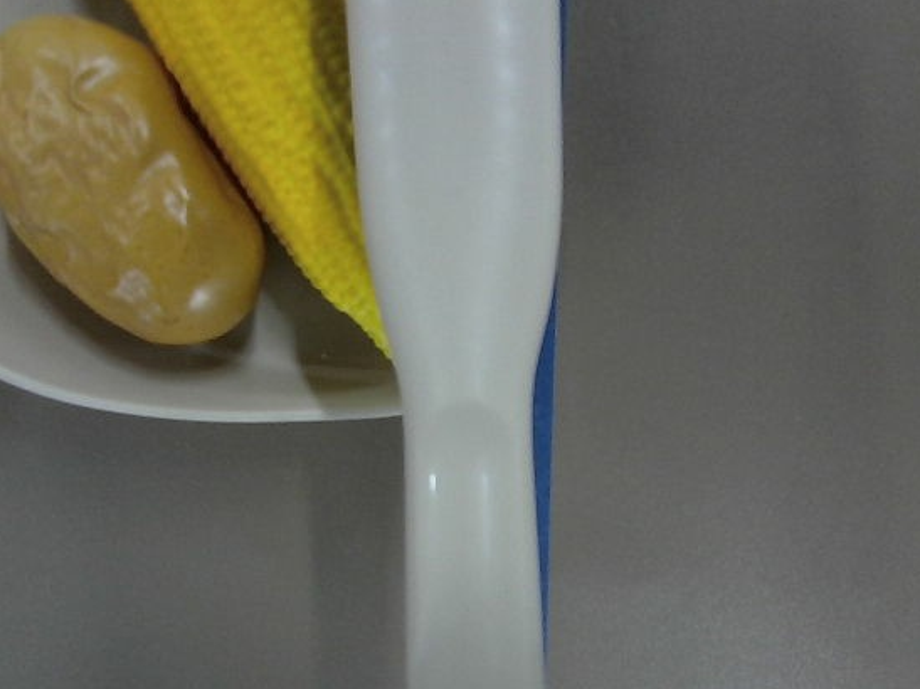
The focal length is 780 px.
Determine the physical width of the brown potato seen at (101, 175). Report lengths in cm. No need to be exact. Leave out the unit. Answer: 5
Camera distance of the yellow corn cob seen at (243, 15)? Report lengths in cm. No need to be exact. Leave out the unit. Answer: 18
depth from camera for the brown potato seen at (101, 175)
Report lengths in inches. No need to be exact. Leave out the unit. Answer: 7
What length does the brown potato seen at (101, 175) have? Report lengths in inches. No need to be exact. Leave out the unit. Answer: 4
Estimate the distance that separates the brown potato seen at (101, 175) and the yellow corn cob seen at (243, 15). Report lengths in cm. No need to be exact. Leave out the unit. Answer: 5
